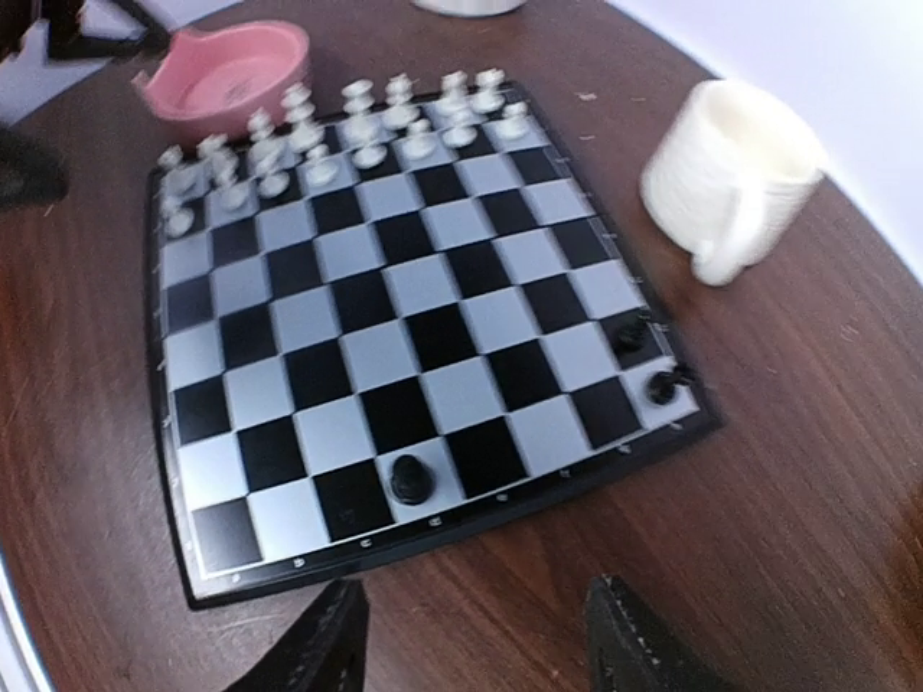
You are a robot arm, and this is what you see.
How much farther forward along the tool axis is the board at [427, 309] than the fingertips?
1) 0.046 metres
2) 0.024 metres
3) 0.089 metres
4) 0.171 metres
4) 0.171 metres
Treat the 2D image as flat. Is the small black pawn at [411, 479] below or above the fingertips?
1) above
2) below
1) above
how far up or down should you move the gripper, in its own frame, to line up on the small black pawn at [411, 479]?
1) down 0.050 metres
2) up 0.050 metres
1) down 0.050 metres
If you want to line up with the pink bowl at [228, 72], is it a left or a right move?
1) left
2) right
1) left
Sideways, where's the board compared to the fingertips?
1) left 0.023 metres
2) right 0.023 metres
1) left 0.023 metres
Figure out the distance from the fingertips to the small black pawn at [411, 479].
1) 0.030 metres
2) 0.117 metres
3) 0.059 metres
2) 0.117 metres
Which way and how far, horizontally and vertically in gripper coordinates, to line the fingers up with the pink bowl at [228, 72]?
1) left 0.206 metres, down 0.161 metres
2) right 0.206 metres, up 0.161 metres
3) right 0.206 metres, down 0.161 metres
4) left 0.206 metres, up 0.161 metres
4) left 0.206 metres, up 0.161 metres
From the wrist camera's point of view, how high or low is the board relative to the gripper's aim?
Up 0.003 metres.
